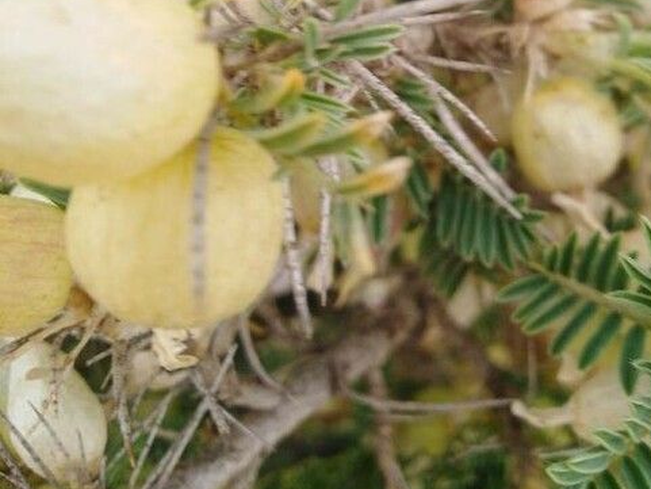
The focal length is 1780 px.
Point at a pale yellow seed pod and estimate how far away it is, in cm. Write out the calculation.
Pixel: (161, 237)
Endpoints: (77, 278), (280, 197)
Size in the image = √((280 - 77)² + (278 - 197)²) = 219 px
True size ≈ 1.9 cm
Depth = focal length × true size / size in the image = 1780 × 1.9 / 219 = 15.4 cm
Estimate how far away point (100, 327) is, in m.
0.191
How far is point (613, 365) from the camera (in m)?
0.211
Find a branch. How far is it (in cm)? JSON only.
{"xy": [299, 400], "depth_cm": 23.2}
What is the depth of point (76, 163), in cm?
15.2
